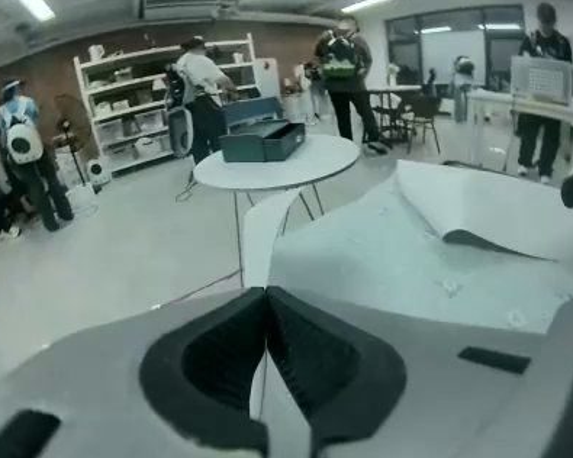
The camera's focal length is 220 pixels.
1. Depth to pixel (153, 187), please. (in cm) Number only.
236.1
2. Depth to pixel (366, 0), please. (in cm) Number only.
276.1
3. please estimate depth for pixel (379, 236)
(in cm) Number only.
29.1
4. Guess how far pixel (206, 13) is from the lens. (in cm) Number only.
258.0
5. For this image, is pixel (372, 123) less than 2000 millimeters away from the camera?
Nope.
